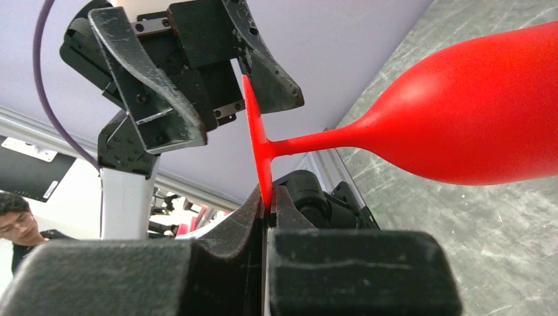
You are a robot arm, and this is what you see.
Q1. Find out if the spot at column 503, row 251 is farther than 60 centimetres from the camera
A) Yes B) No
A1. B) No

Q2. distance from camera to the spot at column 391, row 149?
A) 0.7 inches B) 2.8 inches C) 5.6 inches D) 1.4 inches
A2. C) 5.6 inches

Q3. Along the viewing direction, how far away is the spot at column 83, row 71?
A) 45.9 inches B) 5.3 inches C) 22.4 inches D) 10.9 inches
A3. D) 10.9 inches

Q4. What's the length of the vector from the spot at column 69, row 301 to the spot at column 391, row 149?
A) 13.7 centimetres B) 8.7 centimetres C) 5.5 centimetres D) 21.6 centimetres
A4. A) 13.7 centimetres

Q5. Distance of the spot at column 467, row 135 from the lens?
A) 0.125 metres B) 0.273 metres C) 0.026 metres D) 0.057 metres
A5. A) 0.125 metres

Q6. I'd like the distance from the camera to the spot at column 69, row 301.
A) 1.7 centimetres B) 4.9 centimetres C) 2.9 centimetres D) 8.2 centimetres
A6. C) 2.9 centimetres

